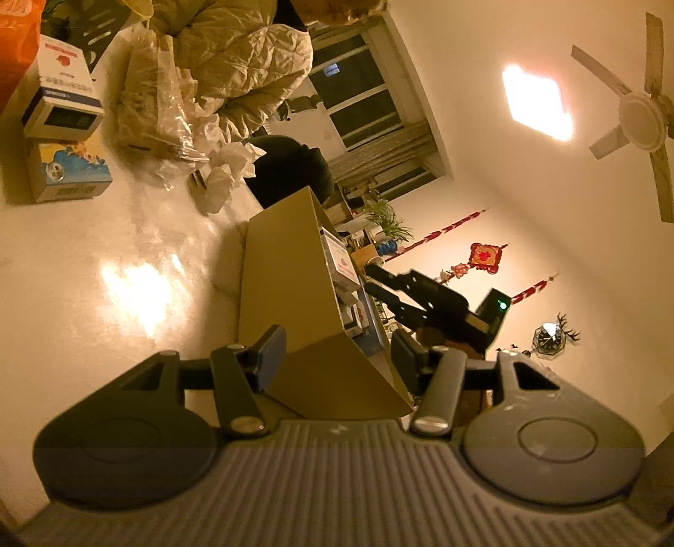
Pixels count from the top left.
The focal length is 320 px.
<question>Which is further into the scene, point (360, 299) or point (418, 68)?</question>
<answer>Looks like point (418, 68).</answer>
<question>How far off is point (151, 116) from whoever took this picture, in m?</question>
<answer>Around 0.24 m.</answer>
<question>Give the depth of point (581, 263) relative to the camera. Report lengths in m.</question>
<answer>Its depth is about 2.35 m.</answer>
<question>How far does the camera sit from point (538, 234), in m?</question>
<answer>It's 2.89 m away.</answer>
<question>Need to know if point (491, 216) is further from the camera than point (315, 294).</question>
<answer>Yes.</answer>
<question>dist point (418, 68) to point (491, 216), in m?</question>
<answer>I'd say 2.11 m.</answer>
